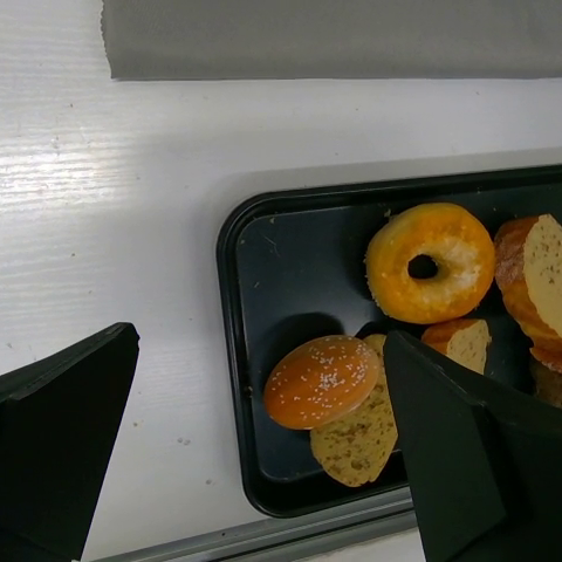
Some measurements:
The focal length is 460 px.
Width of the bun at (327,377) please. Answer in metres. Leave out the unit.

0.052

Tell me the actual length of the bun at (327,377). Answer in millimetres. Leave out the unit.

82

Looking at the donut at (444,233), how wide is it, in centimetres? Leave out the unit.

9.2

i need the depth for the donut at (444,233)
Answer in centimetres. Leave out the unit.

30.3

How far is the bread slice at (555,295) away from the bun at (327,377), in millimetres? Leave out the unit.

176

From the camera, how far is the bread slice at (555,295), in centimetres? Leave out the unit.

32.4

